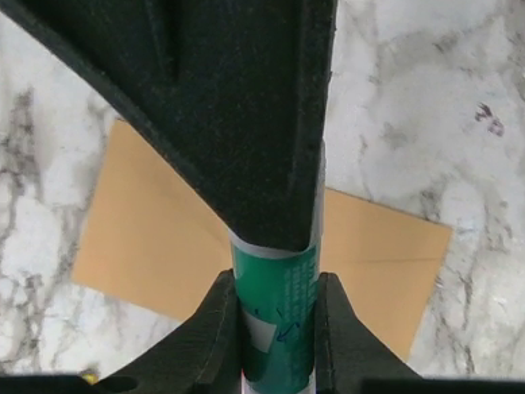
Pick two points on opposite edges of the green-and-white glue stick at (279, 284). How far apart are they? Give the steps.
Real size ≈ 1.8 cm
Edges: (235, 282), (316, 286)
Apparent size = √((316 - 235)² + (286 - 282)²) = 81 px
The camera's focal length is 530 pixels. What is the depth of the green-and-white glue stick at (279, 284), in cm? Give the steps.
Distance from the camera = focal length · real size / apparent size = 530 · 1.8 / 81 = 11.8 cm
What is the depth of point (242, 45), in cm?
7.7
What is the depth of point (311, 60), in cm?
7.5
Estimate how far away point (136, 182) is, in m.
0.337
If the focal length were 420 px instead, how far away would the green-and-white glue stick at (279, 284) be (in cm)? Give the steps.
Distance from the camera = focal length · real size / apparent size = 420 · 1.8 / 81 = 9.3 cm
